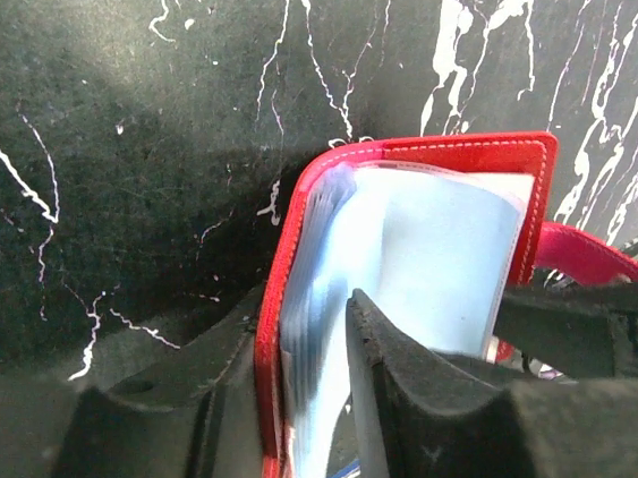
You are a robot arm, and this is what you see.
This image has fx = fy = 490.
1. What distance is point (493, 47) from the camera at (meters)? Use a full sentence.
Relative to the camera, point (493, 47) sits at a depth of 0.183 m.
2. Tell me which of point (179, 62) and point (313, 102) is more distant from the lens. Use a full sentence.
Looking at point (179, 62) and point (313, 102), the one further back is point (313, 102).
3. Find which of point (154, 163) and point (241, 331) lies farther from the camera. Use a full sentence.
Checking point (154, 163) against point (241, 331), the farther from the camera turns out to be point (154, 163).
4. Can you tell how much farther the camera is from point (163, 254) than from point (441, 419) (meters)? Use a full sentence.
The distance from the camera to point (163, 254) minus the distance to point (441, 419) comes out to 0.095 m.
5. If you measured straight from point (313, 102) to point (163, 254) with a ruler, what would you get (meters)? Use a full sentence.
A straight line from point (313, 102) to point (163, 254) would be 0.062 m long.
